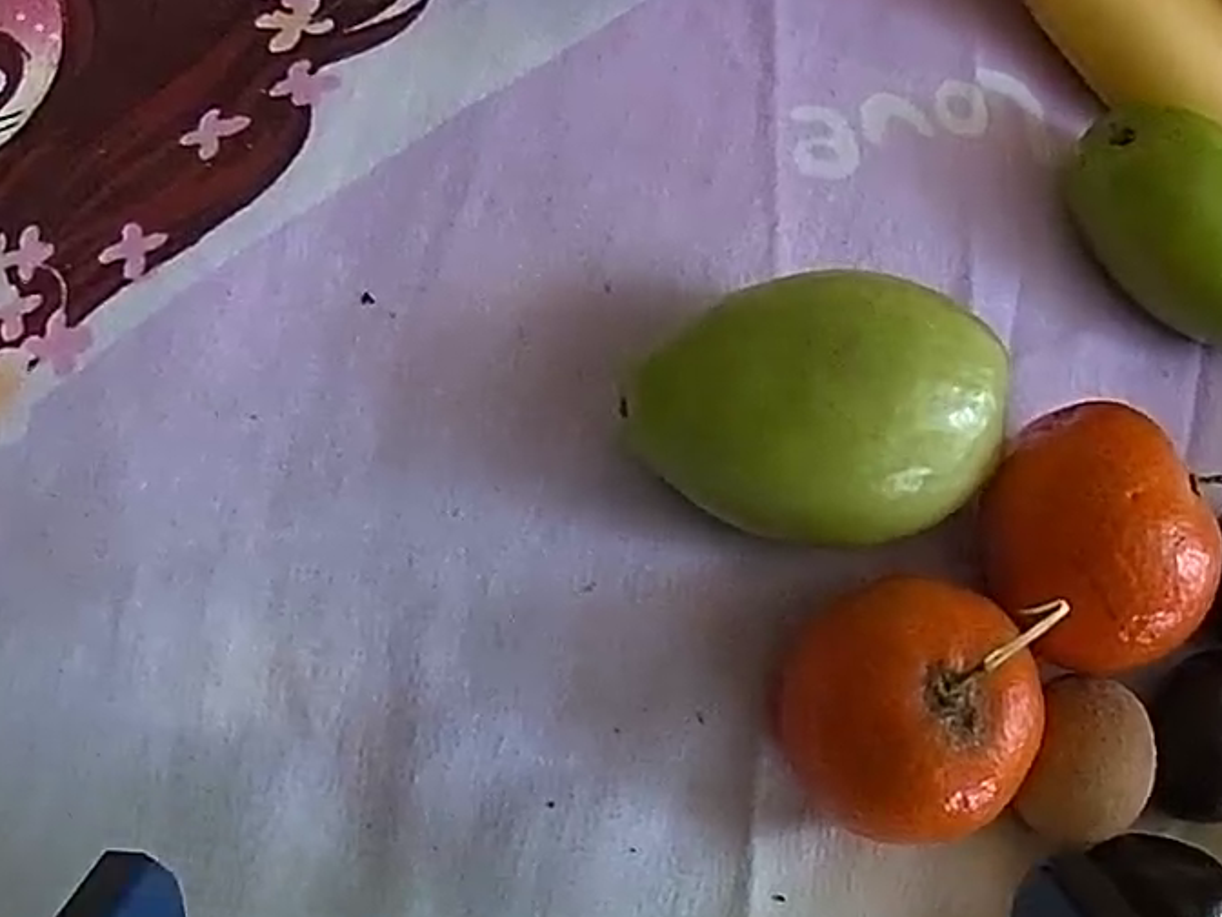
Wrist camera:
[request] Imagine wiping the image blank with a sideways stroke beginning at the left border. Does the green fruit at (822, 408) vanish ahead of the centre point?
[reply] No.
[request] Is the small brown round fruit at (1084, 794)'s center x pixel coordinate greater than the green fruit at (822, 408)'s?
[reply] Yes.
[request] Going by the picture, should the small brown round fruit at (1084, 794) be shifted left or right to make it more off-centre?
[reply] Right.
